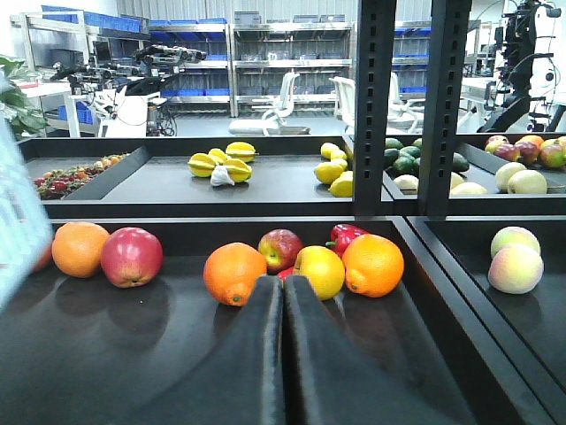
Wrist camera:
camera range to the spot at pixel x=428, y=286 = 0.620 m
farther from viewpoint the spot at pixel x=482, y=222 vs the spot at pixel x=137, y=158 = the spot at pixel x=137, y=158
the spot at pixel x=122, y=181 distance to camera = 1.336 m
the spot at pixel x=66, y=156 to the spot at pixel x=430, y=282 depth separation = 1.015 m
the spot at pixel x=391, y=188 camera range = 0.995 m
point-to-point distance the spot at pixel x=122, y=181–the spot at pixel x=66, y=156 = 0.446 m
